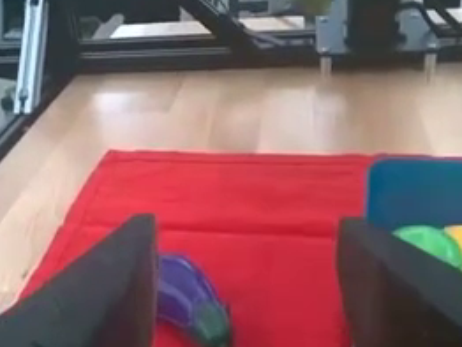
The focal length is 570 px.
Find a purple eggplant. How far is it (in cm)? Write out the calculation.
Pixel: (193, 310)
Edge pixels: (177, 328), (211, 283)
Size in the image = √((211 − 177)² + (328 − 283)²) = 56 px
Physical size ≈ 3.0 cm
Distance from the camera = focal length × physical size / size in the image = 570 × 3.0 / 56 = 30.5 cm
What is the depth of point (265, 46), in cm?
63.5
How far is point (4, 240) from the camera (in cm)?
41.5
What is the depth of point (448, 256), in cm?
28.7
